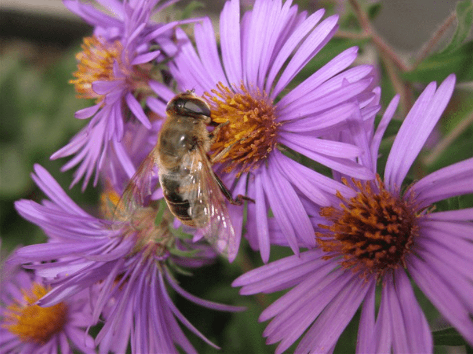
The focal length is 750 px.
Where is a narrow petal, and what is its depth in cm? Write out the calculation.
Pixel: (416, 130)
Opposite edges: (387, 184), (452, 74)
Apparent size = √((452 − 387)² + (184 − 74)²) = 128 px
Actual size ≈ 1.2 cm
Depth = focal length × actual size ÷ apparent size = 750 × 1.2 ÷ 128 = 7.0 cm
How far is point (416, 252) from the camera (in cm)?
7.2
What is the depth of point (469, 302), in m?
0.064
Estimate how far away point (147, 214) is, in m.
0.089
